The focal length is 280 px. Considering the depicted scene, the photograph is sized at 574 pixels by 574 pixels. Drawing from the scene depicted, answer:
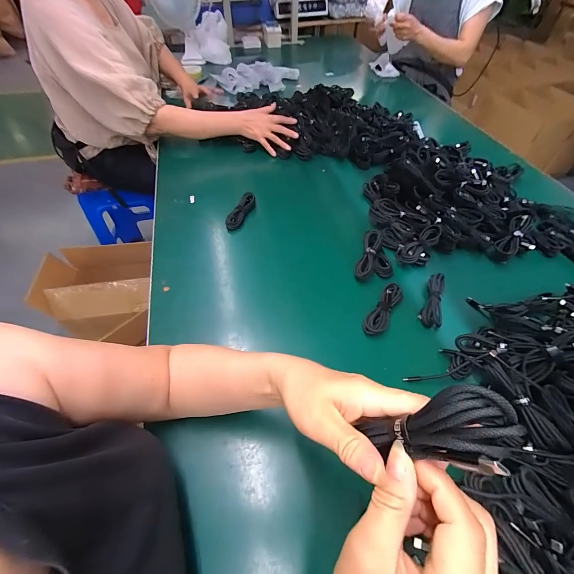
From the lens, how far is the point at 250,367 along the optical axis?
27.9 cm

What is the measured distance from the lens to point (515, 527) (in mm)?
270

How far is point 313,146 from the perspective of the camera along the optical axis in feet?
2.70

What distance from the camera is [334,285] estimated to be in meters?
0.66

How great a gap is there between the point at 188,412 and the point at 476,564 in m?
0.29

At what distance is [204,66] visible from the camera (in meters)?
1.24

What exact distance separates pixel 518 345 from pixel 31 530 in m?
0.53

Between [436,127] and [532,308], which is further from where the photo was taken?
[436,127]

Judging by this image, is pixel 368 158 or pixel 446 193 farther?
pixel 368 158

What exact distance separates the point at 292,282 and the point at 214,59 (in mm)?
1288

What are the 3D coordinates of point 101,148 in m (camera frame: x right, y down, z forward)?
(-0.589, -0.439, 0.904)

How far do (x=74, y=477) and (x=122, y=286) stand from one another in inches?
34.76

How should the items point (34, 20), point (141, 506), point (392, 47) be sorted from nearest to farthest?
point (141, 506) → point (34, 20) → point (392, 47)

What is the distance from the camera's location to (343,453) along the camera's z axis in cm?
18.4

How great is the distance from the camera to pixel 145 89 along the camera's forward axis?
68.8 centimetres

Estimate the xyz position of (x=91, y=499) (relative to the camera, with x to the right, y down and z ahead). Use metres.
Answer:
(-0.147, 0.160, 0.214)

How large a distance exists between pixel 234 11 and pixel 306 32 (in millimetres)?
421

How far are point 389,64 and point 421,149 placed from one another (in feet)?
2.80

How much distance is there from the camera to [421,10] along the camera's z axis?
3.657 ft

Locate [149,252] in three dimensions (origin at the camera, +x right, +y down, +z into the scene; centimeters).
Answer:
(-53.3, -13.2, 110.6)

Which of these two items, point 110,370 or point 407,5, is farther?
point 407,5

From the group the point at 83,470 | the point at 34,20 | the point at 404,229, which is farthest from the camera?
the point at 34,20

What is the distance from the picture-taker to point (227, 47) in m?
1.30
